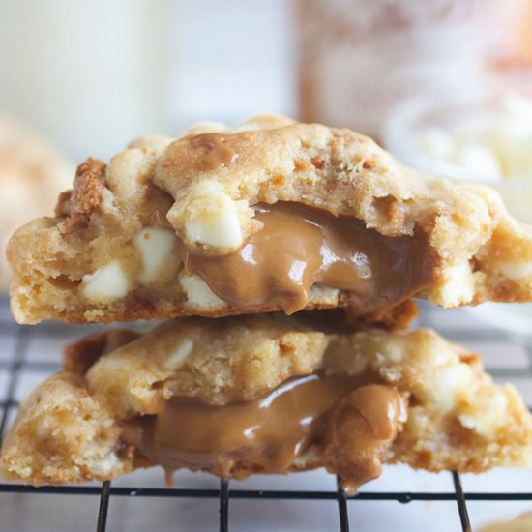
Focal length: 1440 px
Estimate the physical length of the cookie butter filling @ (x=275, y=428) from the picture. Use a full sentence.
A ruler laid along the cookie butter filling @ (x=275, y=428) would read about 5.0 cm.

If you stretched a string from the white chocolate chip @ (x=214, y=222) straight to the cookie butter filling @ (x=275, y=428), how long would it be? Use a full sentence.
Taking depth into account, the white chocolate chip @ (x=214, y=222) and the cookie butter filling @ (x=275, y=428) are 4.3 cm apart.

What's the camera depth reading for the white chocolate chip @ (x=214, y=222)? Use a full sentence.
From where the picture was taken, the white chocolate chip @ (x=214, y=222) is about 23.5 cm away.

What is the depth value of the cookie butter filling @ (x=275, y=428)? Use a full sentence.
From the viewpoint of this photo, the cookie butter filling @ (x=275, y=428) is 25.7 cm away.

